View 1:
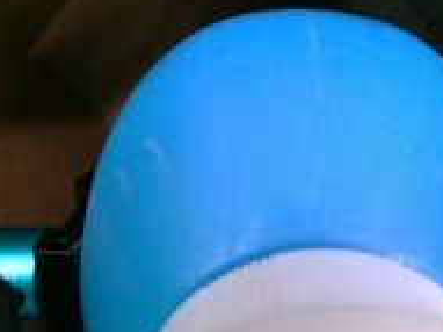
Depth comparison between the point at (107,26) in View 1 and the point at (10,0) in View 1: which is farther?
the point at (107,26) in View 1

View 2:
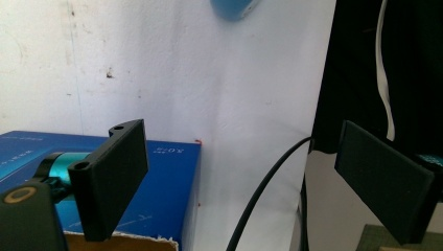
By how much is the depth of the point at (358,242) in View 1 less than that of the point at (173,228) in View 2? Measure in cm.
8.4 cm

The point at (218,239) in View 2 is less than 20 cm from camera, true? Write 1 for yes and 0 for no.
0

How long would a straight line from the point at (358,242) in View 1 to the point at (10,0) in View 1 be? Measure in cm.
approximately 12.0 cm

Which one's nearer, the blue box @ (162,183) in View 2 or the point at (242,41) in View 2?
the blue box @ (162,183) in View 2

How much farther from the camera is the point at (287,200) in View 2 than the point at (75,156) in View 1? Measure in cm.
14.9 cm

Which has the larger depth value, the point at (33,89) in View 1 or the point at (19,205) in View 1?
the point at (33,89) in View 1

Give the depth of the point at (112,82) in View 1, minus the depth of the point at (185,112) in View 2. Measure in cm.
-7.2 cm

